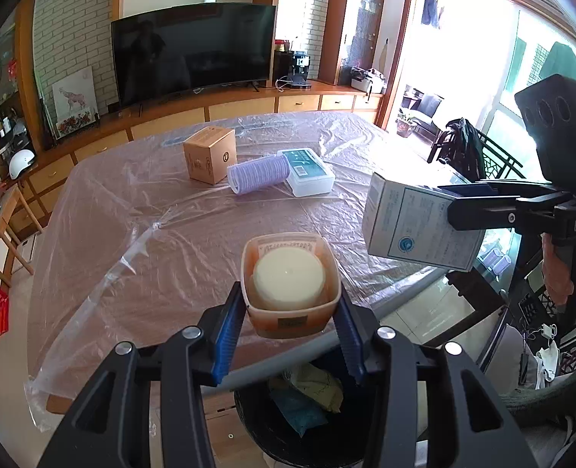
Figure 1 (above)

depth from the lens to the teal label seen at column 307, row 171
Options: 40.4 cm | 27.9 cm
27.9 cm
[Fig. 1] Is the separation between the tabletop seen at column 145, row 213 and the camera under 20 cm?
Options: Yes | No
No
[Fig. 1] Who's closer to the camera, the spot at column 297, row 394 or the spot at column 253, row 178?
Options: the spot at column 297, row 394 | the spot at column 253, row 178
the spot at column 253, row 178
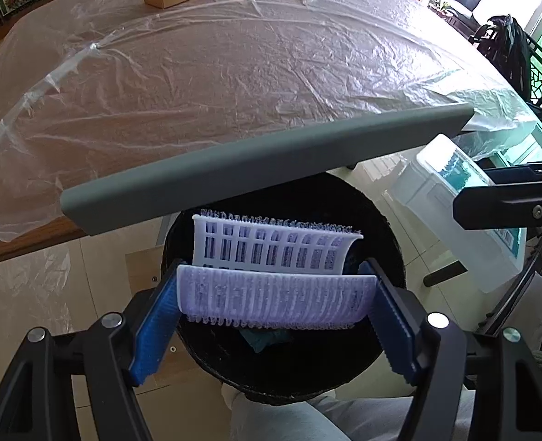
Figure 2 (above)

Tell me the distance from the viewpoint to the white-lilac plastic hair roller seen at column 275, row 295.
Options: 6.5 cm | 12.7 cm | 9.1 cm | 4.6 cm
9.1 cm
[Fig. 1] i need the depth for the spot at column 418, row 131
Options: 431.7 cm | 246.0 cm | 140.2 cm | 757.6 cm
246.0 cm
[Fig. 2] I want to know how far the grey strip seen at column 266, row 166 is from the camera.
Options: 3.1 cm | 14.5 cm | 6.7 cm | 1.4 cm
14.5 cm
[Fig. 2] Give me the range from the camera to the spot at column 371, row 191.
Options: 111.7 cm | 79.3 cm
111.7 cm
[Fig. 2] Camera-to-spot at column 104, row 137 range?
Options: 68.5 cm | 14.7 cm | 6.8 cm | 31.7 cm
14.7 cm
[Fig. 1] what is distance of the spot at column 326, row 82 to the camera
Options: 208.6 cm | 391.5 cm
208.6 cm
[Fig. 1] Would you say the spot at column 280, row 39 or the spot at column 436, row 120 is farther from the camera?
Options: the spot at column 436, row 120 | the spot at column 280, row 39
the spot at column 436, row 120
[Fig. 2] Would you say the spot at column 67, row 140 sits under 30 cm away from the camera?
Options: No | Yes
Yes
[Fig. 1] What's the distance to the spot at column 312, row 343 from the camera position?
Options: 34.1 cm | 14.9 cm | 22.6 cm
14.9 cm
